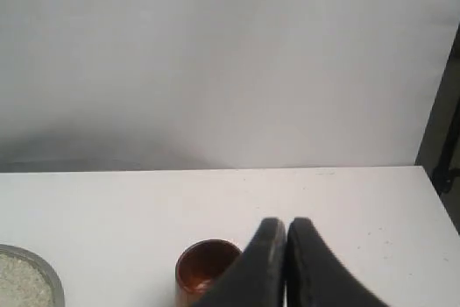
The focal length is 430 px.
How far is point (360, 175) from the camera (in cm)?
68.2
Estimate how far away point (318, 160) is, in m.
0.706
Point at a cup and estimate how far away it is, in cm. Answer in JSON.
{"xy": [207, 260], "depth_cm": 44.8}
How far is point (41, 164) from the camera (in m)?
0.694
